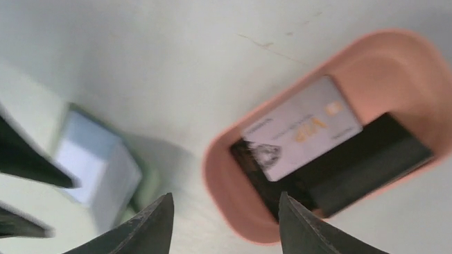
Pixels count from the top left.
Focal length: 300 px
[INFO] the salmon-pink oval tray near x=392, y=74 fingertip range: 17.4 cm
